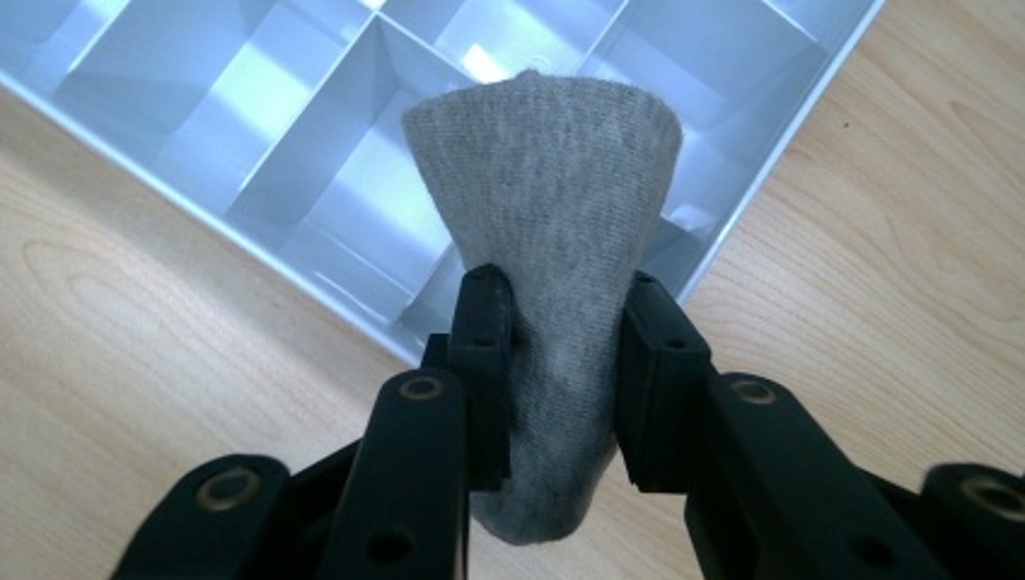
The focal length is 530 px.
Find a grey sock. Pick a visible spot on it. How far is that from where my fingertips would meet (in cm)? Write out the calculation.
Where the fingertips would meet: at (552, 330), depth ≈ 11.2 cm
Grey sock: at (545, 151), depth ≈ 7.6 cm
Forward = object depth − fingertip depth = 7.6 − 11.2 = -3.6 cm
Right of the fingertips ≈ -0.4 cm
Down from the fingertips ≈ -2.9 cm
Straight-line distance = √(forward² + right² + down²) = √((-3.6)² + (-0.4)² + (-2.9)²) = 4.6 cm
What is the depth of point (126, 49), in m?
0.169
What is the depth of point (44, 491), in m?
0.204
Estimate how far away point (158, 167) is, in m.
0.149
